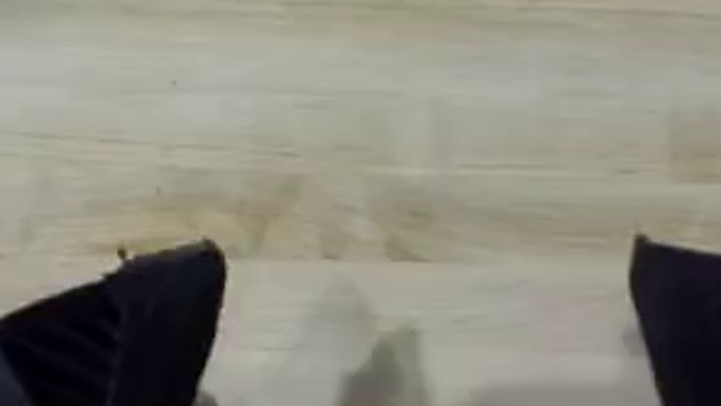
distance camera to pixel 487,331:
17.5 inches.
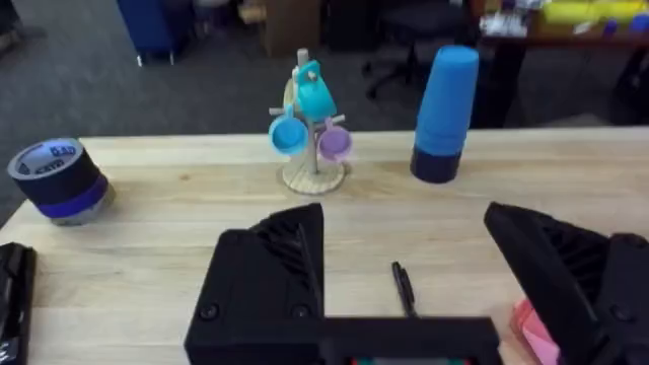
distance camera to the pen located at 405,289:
17.5 inches.
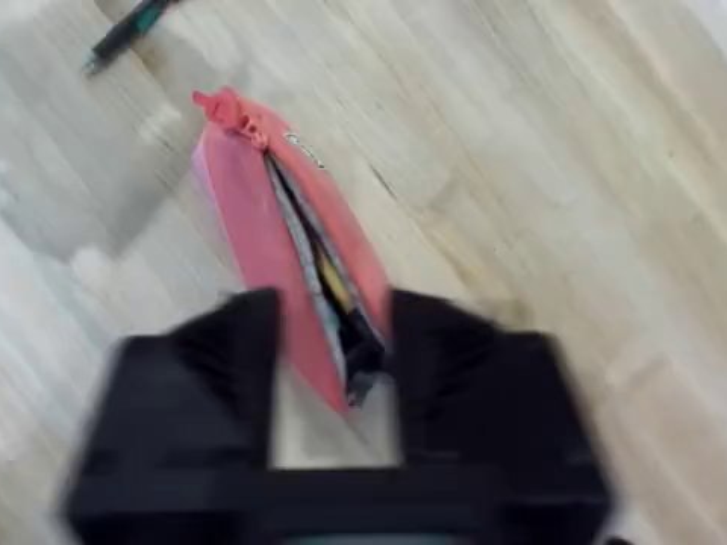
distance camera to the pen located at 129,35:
16.4 inches.
